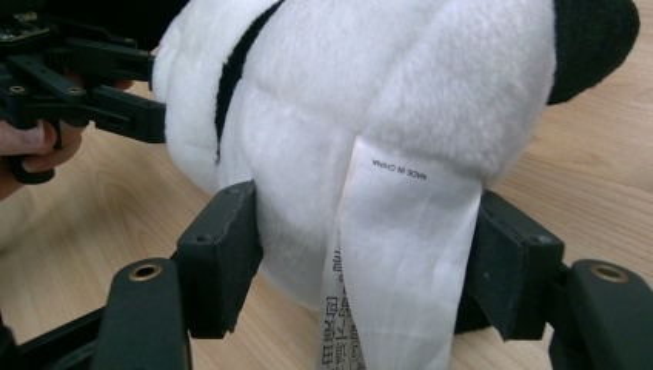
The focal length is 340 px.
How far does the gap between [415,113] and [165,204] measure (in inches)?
10.18

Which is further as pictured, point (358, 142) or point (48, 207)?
point (48, 207)

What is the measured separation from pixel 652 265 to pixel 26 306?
42.2cm

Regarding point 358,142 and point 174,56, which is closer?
point 358,142

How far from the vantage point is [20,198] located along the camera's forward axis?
0.36 m

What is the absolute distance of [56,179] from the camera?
1.189 ft

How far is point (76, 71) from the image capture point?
218 mm

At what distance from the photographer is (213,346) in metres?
0.20

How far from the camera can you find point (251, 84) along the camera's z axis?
4.68 inches

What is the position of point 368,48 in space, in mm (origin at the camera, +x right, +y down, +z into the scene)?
(12, -38, 93)

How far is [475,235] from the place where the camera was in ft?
0.27

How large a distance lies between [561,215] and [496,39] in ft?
0.47

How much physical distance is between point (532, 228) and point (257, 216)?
0.229ft

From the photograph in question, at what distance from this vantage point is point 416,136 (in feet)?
0.29

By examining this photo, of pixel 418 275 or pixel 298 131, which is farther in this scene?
pixel 298 131

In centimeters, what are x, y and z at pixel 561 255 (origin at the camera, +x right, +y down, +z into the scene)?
(4.6, 1.4, 6.5)

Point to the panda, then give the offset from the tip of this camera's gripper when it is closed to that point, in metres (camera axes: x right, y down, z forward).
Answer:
(347, 93), offset (-0.003, -0.033, -0.017)

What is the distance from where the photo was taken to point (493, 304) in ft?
0.25
